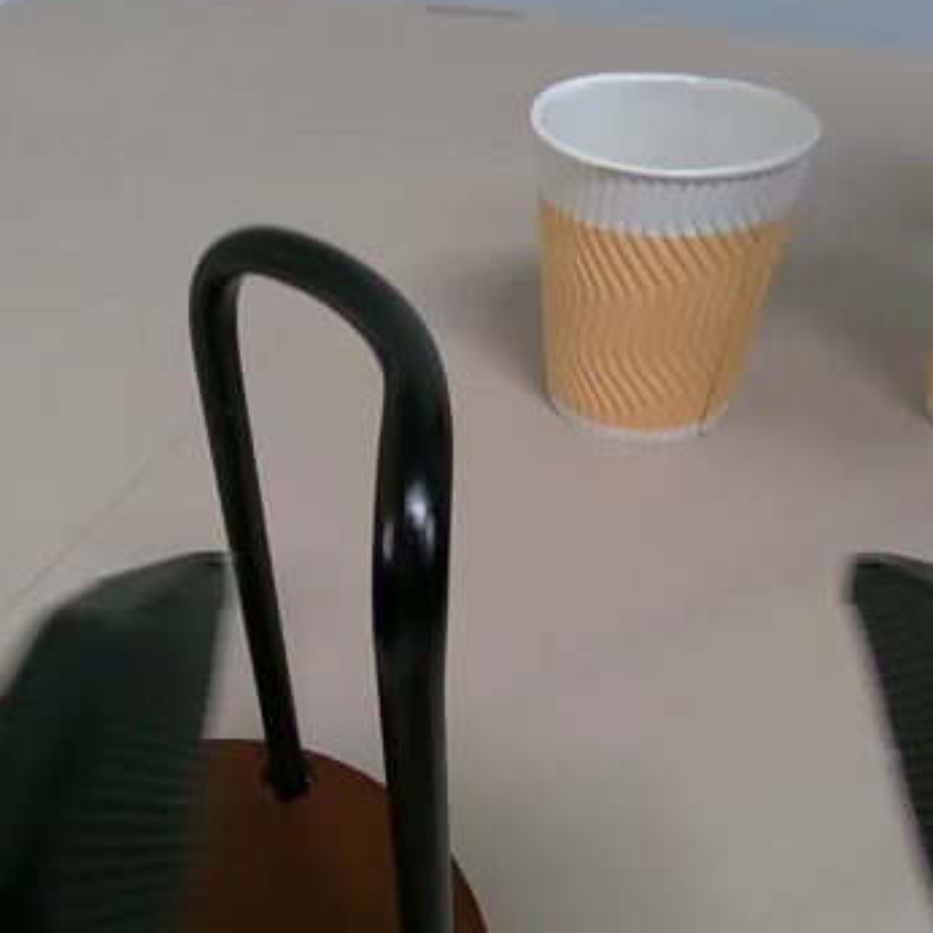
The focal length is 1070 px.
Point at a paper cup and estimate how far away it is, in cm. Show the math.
Pixel: (626, 314)
Endpoints: (675, 76), (675, 438)
Size in the image = 438 − 76 = 362 px
True size ≈ 10.1 cm
Depth = focal length × true size / size in the image = 1070 × 10.1 / 362 = 29.9 cm
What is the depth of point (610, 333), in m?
0.28
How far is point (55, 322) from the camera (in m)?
0.36
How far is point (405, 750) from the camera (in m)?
0.09
